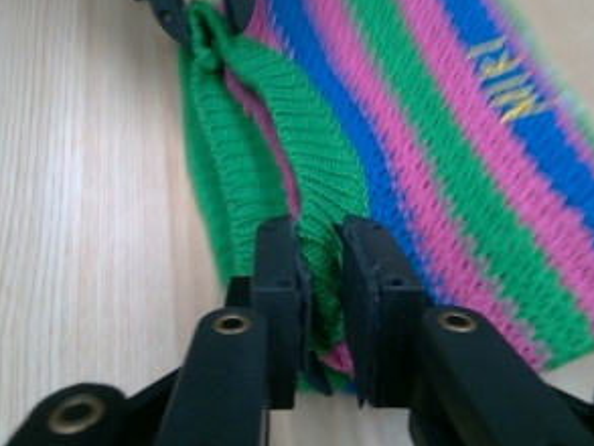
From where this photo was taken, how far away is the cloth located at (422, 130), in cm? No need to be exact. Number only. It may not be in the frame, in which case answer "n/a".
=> 16
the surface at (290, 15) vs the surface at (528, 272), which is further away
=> surface at (290, 15)
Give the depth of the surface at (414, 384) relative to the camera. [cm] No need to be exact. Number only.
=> 8
